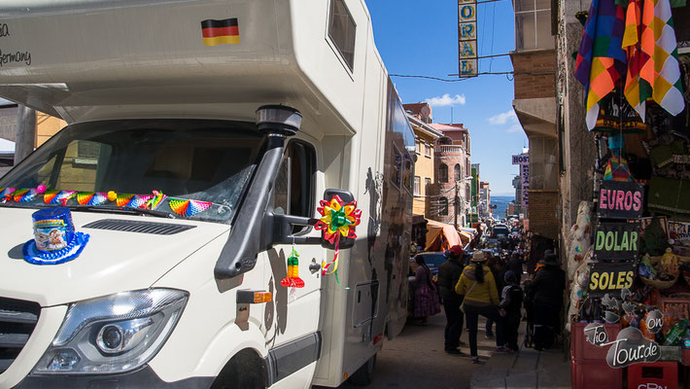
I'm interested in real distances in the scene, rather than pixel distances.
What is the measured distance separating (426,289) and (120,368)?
29.9 feet

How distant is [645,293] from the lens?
508 centimetres

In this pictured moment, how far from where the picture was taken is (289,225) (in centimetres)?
329

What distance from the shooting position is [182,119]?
12.4ft

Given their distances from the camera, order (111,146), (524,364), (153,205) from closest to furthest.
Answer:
(153,205), (111,146), (524,364)

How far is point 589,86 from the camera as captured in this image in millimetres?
4863

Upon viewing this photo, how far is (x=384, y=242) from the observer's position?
19.5 feet

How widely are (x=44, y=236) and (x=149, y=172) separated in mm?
1093

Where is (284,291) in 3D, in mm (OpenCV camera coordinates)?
(-403, 641, 3627)

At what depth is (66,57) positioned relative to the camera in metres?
3.40

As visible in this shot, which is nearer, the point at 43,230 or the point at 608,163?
the point at 43,230

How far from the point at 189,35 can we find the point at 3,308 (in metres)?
1.71

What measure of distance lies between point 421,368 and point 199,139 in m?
5.13

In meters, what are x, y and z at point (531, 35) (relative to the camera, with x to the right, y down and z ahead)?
(6.64, -5.67, 19.53)

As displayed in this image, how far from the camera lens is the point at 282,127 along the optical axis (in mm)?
3357

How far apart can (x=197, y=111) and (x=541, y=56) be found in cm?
1737

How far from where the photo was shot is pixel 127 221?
296 cm

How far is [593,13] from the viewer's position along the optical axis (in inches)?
191

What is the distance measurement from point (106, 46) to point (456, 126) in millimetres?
67049

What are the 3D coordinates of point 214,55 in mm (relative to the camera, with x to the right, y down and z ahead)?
(-752, -797, 3148)

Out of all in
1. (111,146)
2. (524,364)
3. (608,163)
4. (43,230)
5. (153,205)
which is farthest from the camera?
(524,364)

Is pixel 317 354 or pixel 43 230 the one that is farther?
pixel 317 354

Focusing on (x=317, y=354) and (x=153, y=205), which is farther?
(x=317, y=354)
